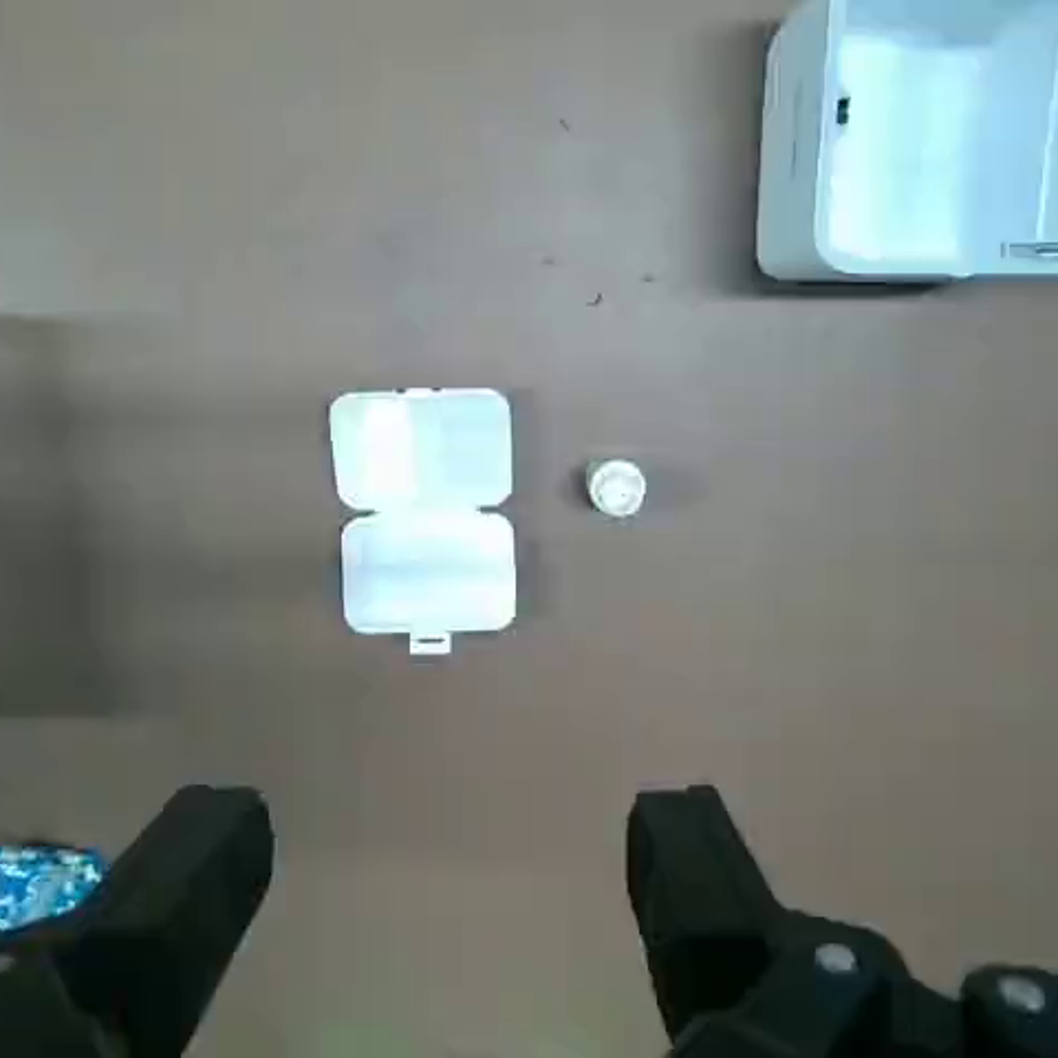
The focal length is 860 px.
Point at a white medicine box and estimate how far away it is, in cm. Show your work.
Location: (422, 457)
Edges: (420, 392), (428, 654)
Size in the image = √((428 - 420)² + (654 - 392)²) = 262 px
Physical size ≈ 16.3 cm
Distance = focal length × physical size / size in the image = 860 × 16.3 / 262 = 53.5 cm
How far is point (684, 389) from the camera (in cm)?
53.9
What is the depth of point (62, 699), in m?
0.58
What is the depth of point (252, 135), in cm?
50.0
